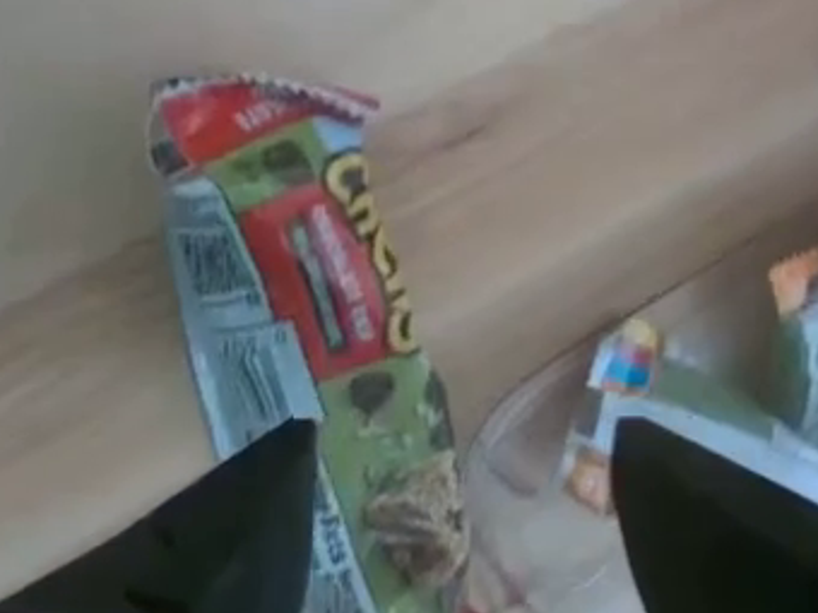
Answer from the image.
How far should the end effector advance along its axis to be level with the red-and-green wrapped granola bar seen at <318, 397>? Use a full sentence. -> The forward distance from the fingertips along the gripper's pointing direction to the red-and-green wrapped granola bar seen at <318, 397> is 12 millimetres.
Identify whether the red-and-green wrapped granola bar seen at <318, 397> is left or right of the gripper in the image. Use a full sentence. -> To bring the tool in line with the red-and-green wrapped granola bar seen at <318, 397>, nudge it left.
